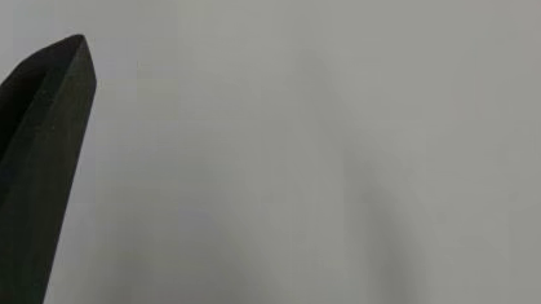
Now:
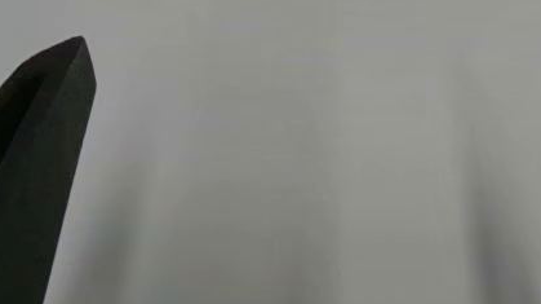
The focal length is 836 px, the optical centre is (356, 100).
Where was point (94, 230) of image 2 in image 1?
out of view
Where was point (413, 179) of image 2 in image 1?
out of view
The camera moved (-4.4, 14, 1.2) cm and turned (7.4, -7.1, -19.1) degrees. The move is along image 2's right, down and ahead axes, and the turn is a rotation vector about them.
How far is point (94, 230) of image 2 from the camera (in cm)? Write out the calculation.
Same point in image 1: out of view, so can't triangulate
Estimated depth ≈ 23.4 cm
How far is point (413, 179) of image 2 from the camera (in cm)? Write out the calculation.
Same point in image 1: out of view, so can't triangulate
Estimated depth ≈ 25.2 cm
